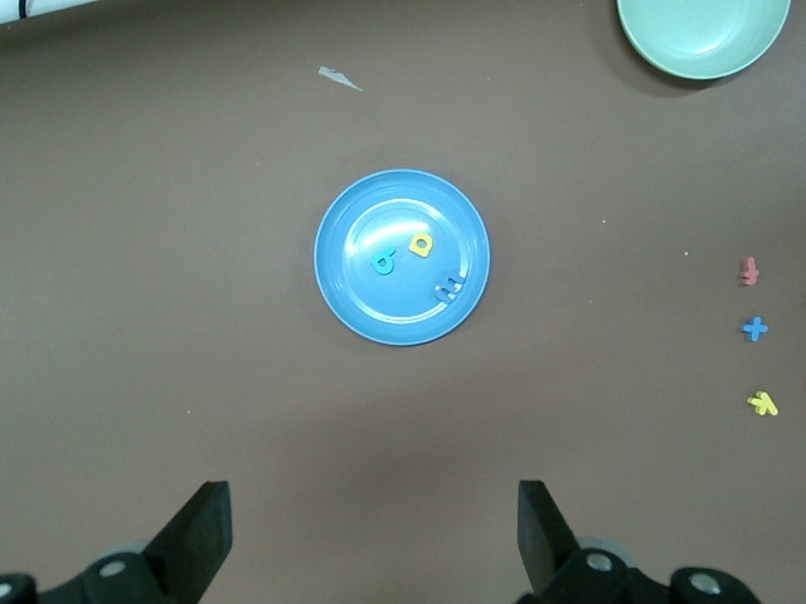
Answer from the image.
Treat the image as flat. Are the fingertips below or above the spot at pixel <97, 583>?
In the image, the fingertips are above the spot at pixel <97, 583>.
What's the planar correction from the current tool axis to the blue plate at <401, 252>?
Aligning the claw with the blue plate at <401, 252> in the gripper's frame takes 0.3 cm right and 9.1 cm up.
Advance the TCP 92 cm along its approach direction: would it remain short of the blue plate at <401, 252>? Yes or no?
No
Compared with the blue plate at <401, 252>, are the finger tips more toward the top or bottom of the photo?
The finger tips are nearer the bottom of the photo than the blue plate at <401, 252>.
